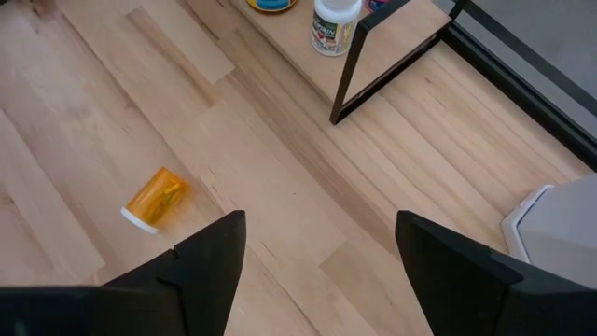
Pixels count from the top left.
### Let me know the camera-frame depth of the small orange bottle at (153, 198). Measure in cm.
33 cm or so.

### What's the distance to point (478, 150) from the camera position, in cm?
It's about 39 cm away.

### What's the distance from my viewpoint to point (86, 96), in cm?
Looks like 41 cm.

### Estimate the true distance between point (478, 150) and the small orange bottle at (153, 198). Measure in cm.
40 cm or so.

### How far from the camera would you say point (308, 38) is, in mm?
It's 380 mm away.

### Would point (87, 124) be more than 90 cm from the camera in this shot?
No

